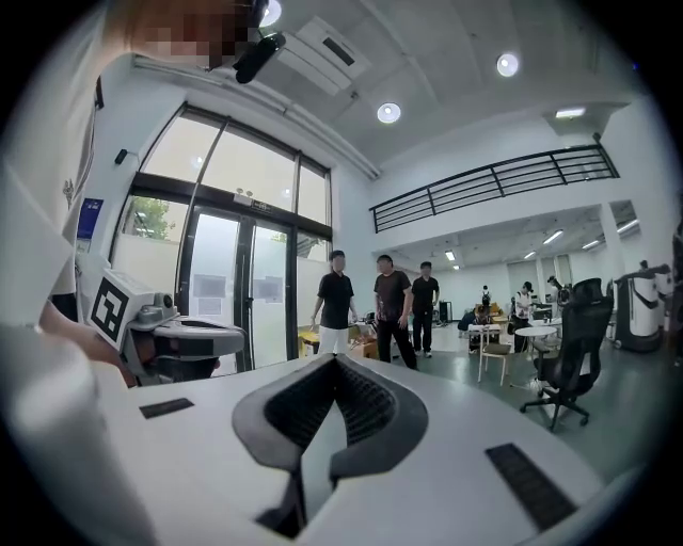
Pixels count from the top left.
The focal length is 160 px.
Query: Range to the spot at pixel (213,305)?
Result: 1.746 meters
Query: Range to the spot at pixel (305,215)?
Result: 3.078 meters
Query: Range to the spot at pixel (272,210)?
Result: 2.420 meters
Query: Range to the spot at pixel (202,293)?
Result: 1.657 meters
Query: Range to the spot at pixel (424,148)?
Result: 3.241 meters
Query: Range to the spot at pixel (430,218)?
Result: 3.037 meters
